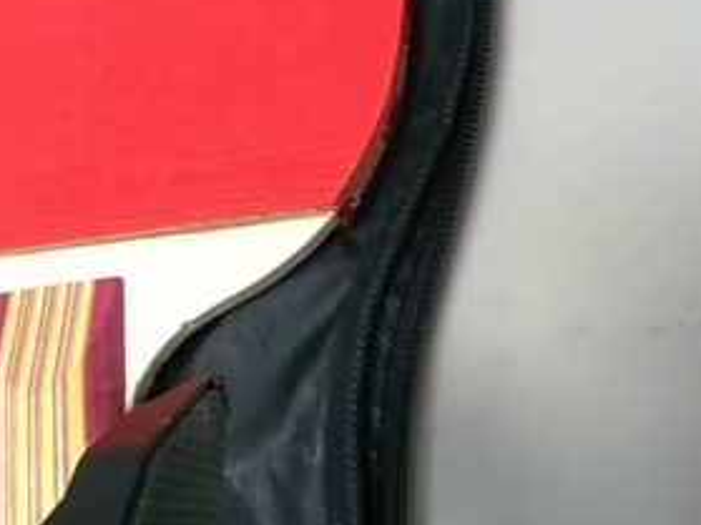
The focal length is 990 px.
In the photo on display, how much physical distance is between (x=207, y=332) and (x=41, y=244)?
0.038 m

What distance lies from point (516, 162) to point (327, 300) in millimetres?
50

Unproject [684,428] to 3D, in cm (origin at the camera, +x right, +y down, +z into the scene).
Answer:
(6.7, 3.3, 19.1)

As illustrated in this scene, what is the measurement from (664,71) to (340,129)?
0.232 ft

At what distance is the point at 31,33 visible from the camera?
23.0 centimetres

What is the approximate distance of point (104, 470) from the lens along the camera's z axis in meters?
0.104

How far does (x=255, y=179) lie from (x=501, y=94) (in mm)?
56

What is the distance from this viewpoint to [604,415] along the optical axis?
194 millimetres

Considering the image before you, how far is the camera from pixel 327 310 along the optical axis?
20.4 cm

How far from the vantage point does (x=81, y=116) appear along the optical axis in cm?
22.1

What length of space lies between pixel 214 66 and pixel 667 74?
9.6 centimetres

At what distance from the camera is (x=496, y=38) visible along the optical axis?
0.720ft

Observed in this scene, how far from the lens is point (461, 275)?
0.207m

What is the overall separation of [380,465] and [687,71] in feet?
0.347

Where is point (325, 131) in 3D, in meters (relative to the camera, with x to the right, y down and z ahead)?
(-0.004, -0.027, 0.208)

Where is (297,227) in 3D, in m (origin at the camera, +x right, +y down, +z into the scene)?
(-0.010, -0.007, 0.205)

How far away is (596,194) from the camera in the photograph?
0.206 meters

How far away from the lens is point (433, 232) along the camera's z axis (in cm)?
20.7
